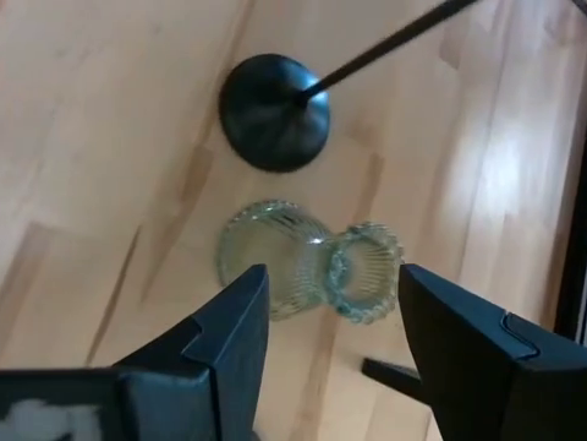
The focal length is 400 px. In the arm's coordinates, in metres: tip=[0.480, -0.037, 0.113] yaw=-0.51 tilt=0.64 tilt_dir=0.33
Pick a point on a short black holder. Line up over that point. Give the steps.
Short black holder: at (275, 114)
Where the gripper would land: (225, 272)
Gap right in the picture ≈ 0.021 m
Gap up in the picture ≈ 0.085 m
Picture right, in the arm's axes = (cos(yaw), sin(yaw)) = (cos(-0.51), sin(-0.51)) = (0.873, -0.488)
Picture up, in the arm's axes = (-sin(yaw), cos(yaw)) = (0.488, 0.873)
Move = gap right · picture right + gap up · picture up = 0.021 · (0.873, -0.488) + 0.085 · (0.488, 0.873) = (0.060, 0.064) m
Target = tip + move = (0.480, -0.037) + (0.060, 0.064) = (0.540, 0.027) m
Distance to move = √(0.060² + 0.064²) = 0.088 m
Lined up already (within 0.02 m)? 0.088 ≥ 0.02, so no
